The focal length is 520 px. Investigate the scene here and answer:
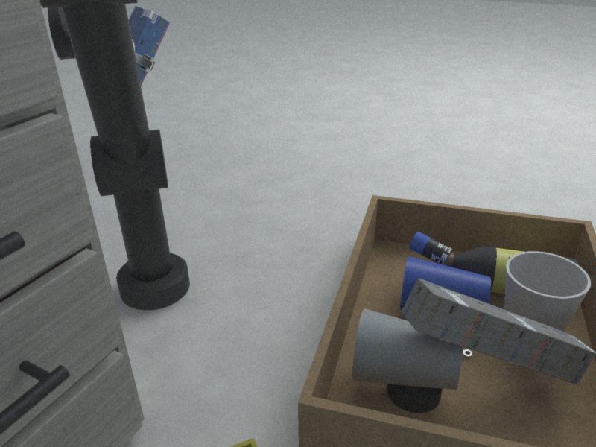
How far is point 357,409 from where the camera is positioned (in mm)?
452

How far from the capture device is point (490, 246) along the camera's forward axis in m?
0.764

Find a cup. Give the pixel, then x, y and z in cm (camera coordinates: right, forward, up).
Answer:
(403,354), at (10.2, 50.4, -12.7)

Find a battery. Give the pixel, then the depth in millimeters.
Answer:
[430, 249], 678 millimeters

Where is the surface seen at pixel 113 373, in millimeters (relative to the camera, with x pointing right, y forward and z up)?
(-162, 460, -132)

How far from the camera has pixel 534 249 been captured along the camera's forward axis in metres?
0.746

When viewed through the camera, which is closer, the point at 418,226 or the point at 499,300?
the point at 499,300

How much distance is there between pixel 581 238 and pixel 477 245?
0.442ft

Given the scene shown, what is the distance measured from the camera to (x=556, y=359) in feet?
1.681

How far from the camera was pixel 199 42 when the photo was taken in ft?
6.735

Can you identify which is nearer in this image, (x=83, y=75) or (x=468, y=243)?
(x=83, y=75)

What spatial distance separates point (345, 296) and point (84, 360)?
0.279 meters

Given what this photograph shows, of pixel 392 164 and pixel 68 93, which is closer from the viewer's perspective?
pixel 392 164

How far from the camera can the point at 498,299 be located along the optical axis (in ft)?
2.254

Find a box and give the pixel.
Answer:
(495,332)

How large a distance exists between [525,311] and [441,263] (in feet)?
0.410

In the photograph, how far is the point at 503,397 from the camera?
550mm

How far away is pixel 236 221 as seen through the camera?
2.861 ft

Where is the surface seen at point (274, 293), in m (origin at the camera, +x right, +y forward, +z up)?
(-0.032, 0.709, -0.094)

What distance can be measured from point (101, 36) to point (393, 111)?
0.968m
